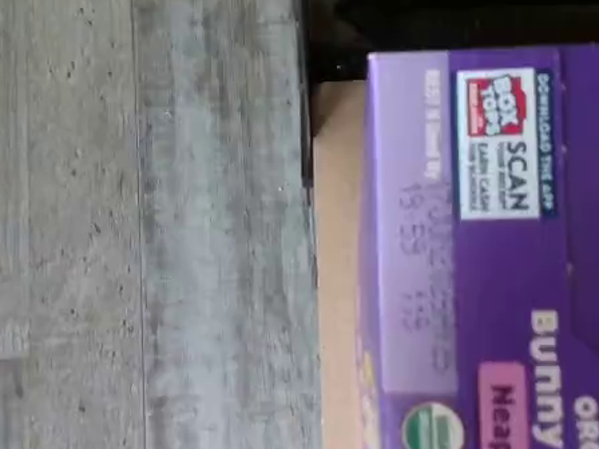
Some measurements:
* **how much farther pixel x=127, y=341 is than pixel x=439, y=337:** 27.2cm.
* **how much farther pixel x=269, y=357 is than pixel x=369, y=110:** 25.8cm.
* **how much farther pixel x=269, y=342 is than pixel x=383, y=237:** 26.8cm.
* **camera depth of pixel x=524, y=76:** 13.4cm.
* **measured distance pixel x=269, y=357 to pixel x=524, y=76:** 28.6cm.
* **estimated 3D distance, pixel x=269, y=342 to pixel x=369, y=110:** 27.3cm.
